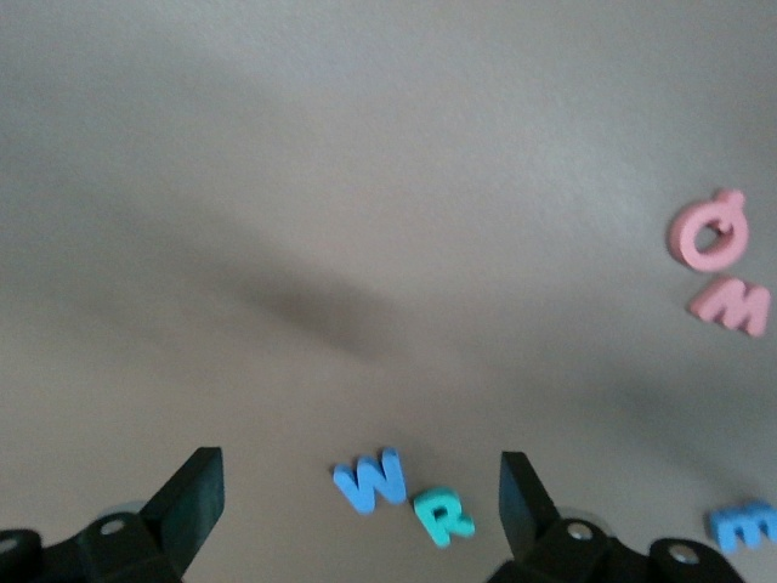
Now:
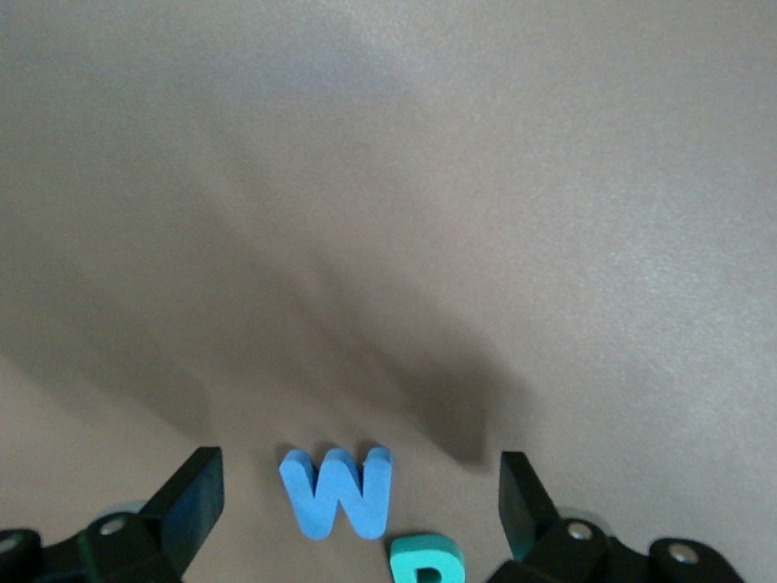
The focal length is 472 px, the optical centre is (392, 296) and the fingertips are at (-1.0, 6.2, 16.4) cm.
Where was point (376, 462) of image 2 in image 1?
[388, 457]
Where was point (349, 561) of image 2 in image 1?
[390, 518]
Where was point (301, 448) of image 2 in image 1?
[342, 463]
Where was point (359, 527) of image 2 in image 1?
[390, 498]
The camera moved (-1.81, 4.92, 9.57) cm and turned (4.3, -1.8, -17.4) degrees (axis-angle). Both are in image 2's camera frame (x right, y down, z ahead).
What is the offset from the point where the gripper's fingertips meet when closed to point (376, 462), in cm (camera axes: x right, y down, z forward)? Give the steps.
Match in image 1: (388, 457)
Lens distortion: small
With the camera's turn undone = (388, 457) rotated by (-4.3, 1.8, 17.4) degrees = (348, 490)
Parallax in x = 348 - 376 = -28 px
Pixels from centre = 348 - 392 = -44 px
Depth = (focal length · move right - pixels from centre · move ahead) / parallax = (472 · (-1.81) - (-44) · 9.57) / (-28) = (-854.32 - (-421.08)) / (-28) = -433.24 / (-28) = 15.5 cm
Right of the camera = (x - centre x) · depth / focal length = (376 - 392) · 15.5 / 472 = -0.5 cm
Down from the camera = (y - centre y) · depth / focal length = (462 - 296) · 15.5 / 472 = 5.5 cm
Offset = (right, down, depth) - fingertips = (-0.5, 5.5, 15.5) - (-1.0, 6.2, 16.4) = (0.5, -0.7, -0.9) cm
Would the fingertips close on that exact spot? yes
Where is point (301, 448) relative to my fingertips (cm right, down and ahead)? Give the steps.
Match in image 1: (342, 463)
Lens distortion: small
With the camera's turn undone = (342, 463) rotated by (-4.3, 1.8, 17.4) degrees = (301, 481)
Parallax in y = 481 - 448 = 33 px
Pixels from centre = 481 - 296 = 185 px
Depth = (focal length · move down - pixels from centre · move ahead) / parallax = (472 · 4.92 - 185 · 9.57) / 33 = (2322.24 - 1770.45) / 33 = 551.79 / 33 = 16.7 cm
Right of the camera = (x - centre x) · depth / focal length = (301 - 392) · 16.7 / 472 = -3.2 cm
Down from the camera = (y - centre y) · depth / focal length = (448 - 296) · 16.7 / 472 = 5.4 cm
Offset = (right, down, depth) - fingertips = (-3.2, 5.4, 16.7) - (-1.0, 6.2, 16.4) = (-2.2, -0.8, 0.3) cm
Would the fingertips close on that exact spot? maybe
